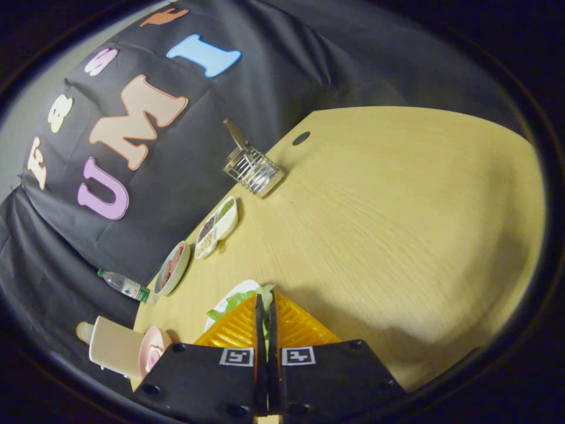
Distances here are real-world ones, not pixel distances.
Can you estimate how far point (278, 109) is from point (302, 227)?
=> 544 millimetres
between point (386, 207) and point (329, 240) which is further from camera
=> point (329, 240)
which of the plastic bottle @ (124, 285) and point (270, 132) does the camera see from farther away
If something is missing from the image, reply "N/A".
=> point (270, 132)
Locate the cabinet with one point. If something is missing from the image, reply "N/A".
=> N/A
Need to know if the table @ (386, 224) is further from the camera than point (149, 98). If something is missing from the image, reply "N/A".
=> no
I need to know which is nearer the camera, the brown utensil handle @ (235, 133) or point (158, 103). If something is missing from the image, reply "N/A".
=> the brown utensil handle @ (235, 133)
